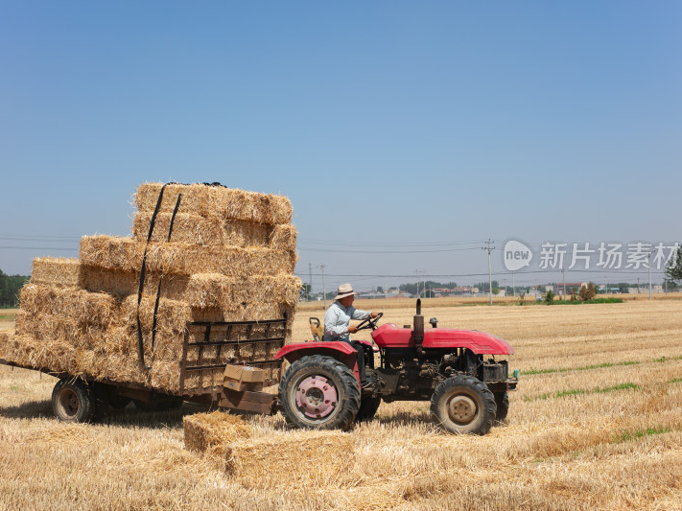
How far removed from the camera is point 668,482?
5.14 m

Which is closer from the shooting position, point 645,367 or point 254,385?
point 254,385

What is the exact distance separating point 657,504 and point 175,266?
533 cm

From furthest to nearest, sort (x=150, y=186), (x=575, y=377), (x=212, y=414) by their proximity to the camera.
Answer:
(x=575, y=377) > (x=150, y=186) > (x=212, y=414)

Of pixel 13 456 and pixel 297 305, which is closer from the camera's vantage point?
pixel 13 456

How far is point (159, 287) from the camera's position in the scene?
25.5 ft

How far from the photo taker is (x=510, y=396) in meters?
9.92

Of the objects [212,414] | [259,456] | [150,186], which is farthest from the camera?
[150,186]

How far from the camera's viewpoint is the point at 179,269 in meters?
7.61

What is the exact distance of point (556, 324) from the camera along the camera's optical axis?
26.0 meters

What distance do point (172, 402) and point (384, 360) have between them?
134 inches

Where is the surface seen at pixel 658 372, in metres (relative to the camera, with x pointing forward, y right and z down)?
(11.84, 5.66, 2.09)

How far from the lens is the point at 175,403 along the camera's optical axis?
9.83m

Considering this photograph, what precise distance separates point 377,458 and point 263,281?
3026 millimetres

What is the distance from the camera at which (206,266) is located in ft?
25.6

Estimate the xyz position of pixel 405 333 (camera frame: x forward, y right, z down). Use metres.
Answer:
(7.82, 0.76, 0.92)

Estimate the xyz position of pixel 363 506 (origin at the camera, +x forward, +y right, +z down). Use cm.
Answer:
(494, 16, 188)

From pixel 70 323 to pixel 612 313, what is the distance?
30715 mm

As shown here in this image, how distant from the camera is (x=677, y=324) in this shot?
2461 centimetres

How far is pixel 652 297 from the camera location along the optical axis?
247 ft

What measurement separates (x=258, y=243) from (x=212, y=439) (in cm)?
318

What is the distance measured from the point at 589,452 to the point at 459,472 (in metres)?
1.35
